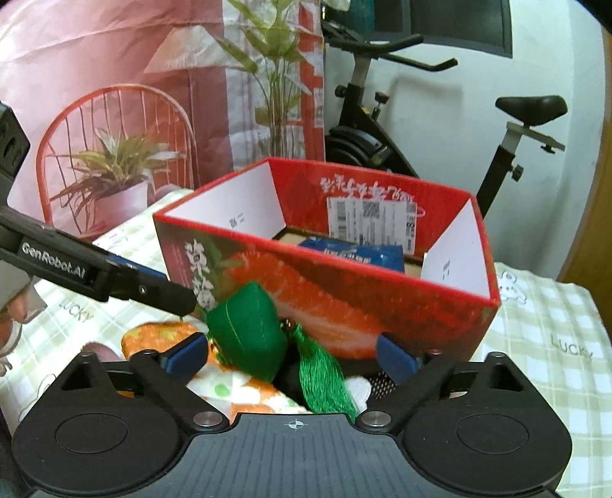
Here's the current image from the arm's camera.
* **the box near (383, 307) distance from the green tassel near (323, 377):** 7.2 cm
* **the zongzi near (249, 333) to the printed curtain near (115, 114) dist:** 59.6 cm
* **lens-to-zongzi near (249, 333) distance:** 19.7 cm
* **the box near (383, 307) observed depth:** 18.3 cm
